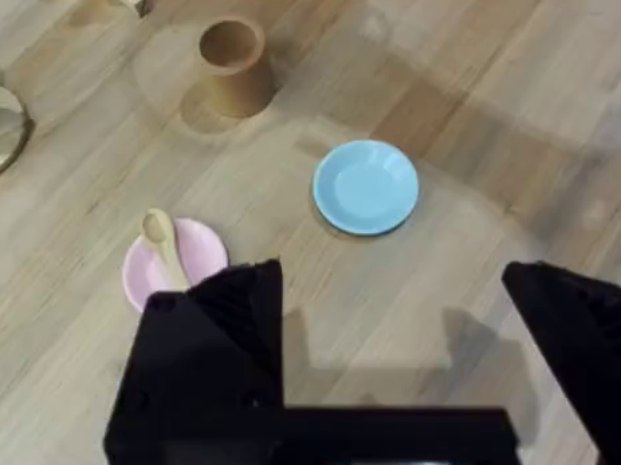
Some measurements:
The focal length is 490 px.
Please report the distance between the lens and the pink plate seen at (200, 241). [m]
0.367 metres
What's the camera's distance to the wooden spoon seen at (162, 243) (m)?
0.359 metres
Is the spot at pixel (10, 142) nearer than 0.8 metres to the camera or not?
yep
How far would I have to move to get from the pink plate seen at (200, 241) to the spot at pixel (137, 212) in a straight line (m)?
0.063 metres
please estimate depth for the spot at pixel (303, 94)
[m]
0.420 metres
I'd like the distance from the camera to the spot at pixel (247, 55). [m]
0.396 metres
